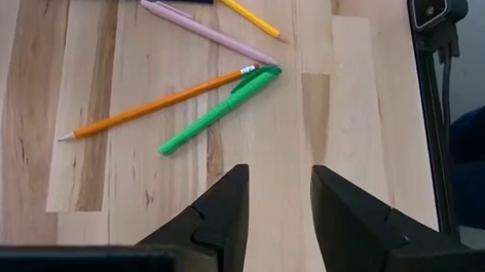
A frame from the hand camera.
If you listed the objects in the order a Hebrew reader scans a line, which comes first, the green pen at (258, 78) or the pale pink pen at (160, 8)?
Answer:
the green pen
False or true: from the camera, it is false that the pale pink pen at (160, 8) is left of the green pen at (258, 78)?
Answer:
false
